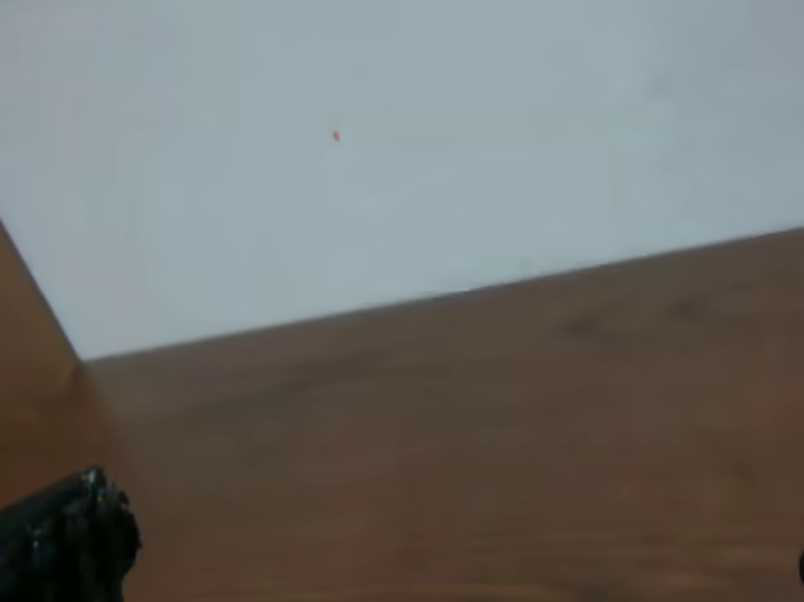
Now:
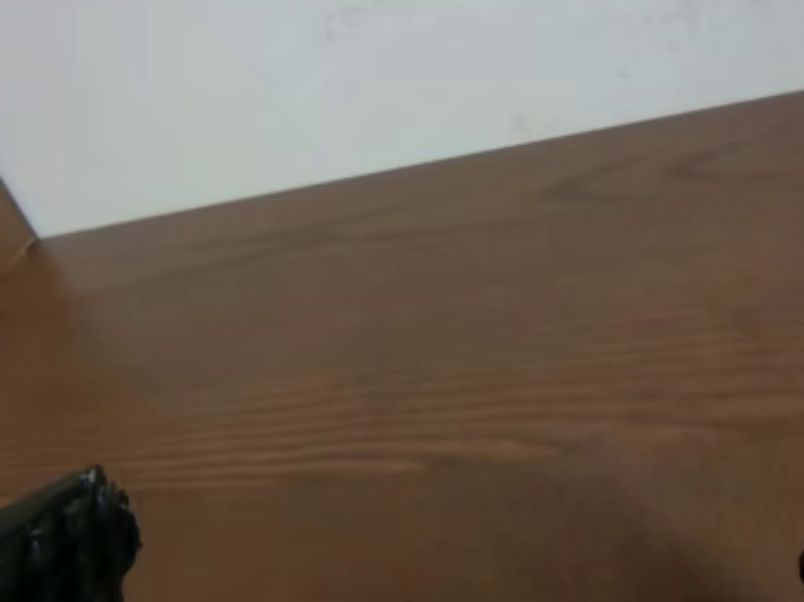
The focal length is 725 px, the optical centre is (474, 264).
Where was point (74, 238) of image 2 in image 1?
[115, 363]
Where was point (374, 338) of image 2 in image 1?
[404, 476]
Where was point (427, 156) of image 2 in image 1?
[446, 287]
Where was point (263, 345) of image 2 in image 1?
[300, 481]
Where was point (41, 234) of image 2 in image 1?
[84, 358]
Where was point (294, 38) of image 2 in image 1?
[326, 184]
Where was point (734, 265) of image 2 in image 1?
[732, 409]
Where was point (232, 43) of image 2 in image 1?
[269, 188]
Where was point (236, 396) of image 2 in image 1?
[278, 533]
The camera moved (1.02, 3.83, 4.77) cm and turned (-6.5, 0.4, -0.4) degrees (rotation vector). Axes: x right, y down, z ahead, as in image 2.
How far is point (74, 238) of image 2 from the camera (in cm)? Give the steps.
Match in image 1: (115, 363)
Lens distortion: small
Corrected for the turn = (115, 363) rotated by (6.5, -0.4, 0.4) degrees = (111, 278)
Disparity in y = 278 − 238 = 40 px
Pixels from centre = 278 − 264 = 14 px
Depth = (focal length × move down − pixels from centre × move ahead) ÷ disparity = (725 × 3.83 − 14 × 4.77) ÷ 40 = (2776.75 − 66.78) ÷ 40 = 2709.97 ÷ 40 = 67.7 cm
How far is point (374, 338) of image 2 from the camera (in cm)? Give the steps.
Match in image 1: (404, 476)
Lens distortion: small
Corrected for the turn = (404, 476) rotated by (6.5, -0.4, 0.4) degrees = (400, 389)
Disparity in y = 389 − 338 = 51 px
Pixels from centre = 389 − 264 = 125 px
Depth = (focal length × move down − pixels from centre × move ahead) ÷ disparity = (725 × 3.83 − 125 × 4.77) ÷ 51 = (2776.75 − 596.25) ÷ 51 = 2180.5 ÷ 51 = 42.8 cm
